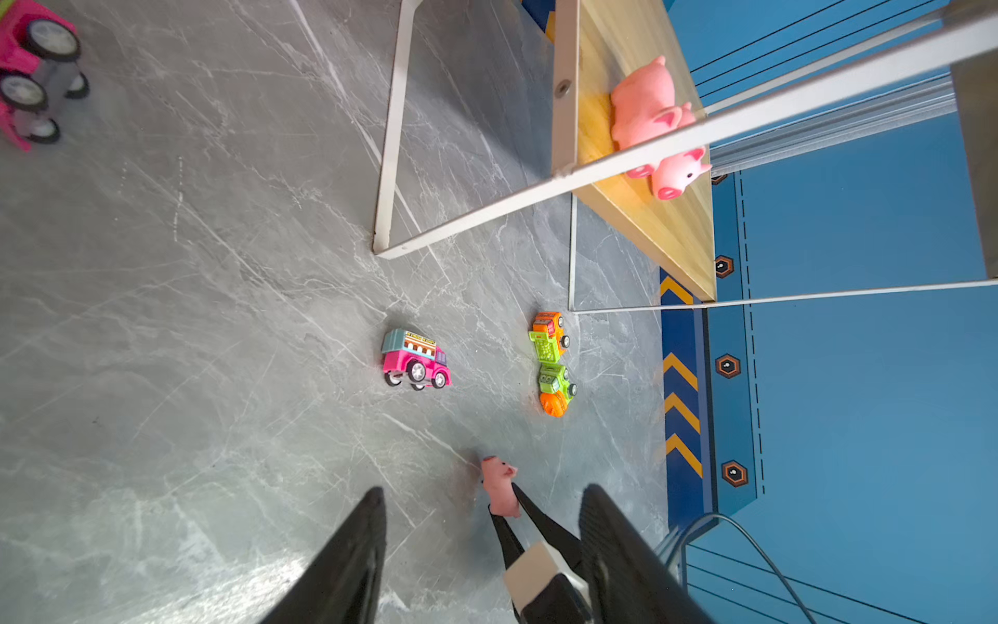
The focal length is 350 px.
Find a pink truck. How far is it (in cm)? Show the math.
Location: (414, 356)
Edges: (383, 361), (445, 356)
Size in the image = sqrt((445 - 383)^2 + (361 - 356)^2) = 62 px
Real size: about 4.5 cm
Depth = focal length * real size / size in the image = 350 * 4.5 / 62 = 25.4 cm
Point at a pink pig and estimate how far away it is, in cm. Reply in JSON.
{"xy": [504, 505], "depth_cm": 29.1}
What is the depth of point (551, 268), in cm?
43.3
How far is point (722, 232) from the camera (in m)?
0.76
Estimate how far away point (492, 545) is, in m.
0.33
